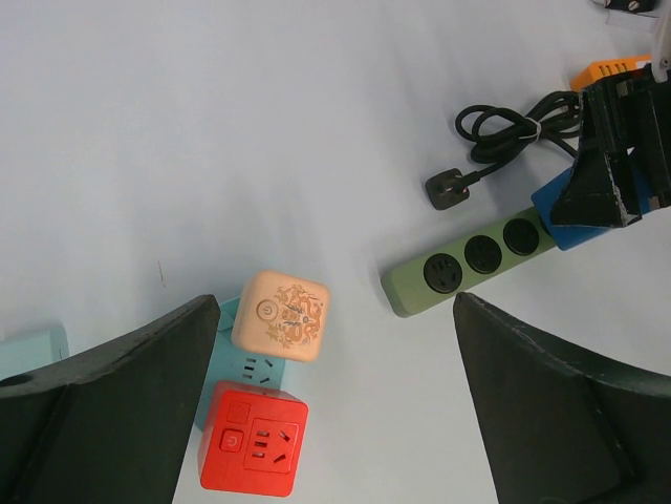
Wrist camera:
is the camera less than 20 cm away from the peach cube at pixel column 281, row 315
Nope
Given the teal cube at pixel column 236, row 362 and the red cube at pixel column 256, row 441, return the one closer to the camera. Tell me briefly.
Should be the red cube.
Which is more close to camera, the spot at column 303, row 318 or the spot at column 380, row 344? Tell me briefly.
That's the spot at column 303, row 318.
